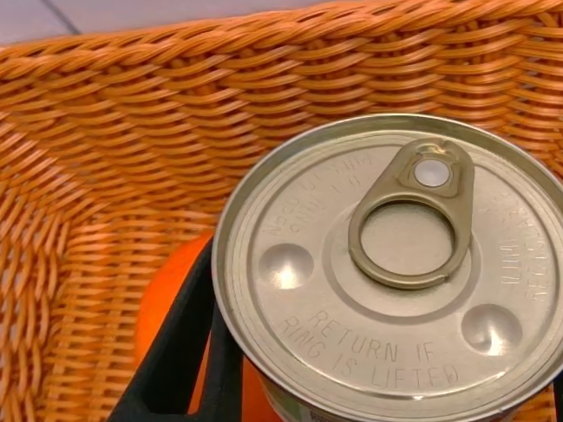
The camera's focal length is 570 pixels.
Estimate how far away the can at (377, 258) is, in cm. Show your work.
Physical span ≈ 6.7 cm
Edges: (271, 152), (522, 402)
Apparent span = √((522 − 271)² + (402 − 152)²) = 354 px
Distance from the camera = focal length × physical span / apparent span = 570 × 6.7 / 354 = 10.8 cm
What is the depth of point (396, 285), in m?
0.099
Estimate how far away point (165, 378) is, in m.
0.098
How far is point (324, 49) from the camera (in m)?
0.189
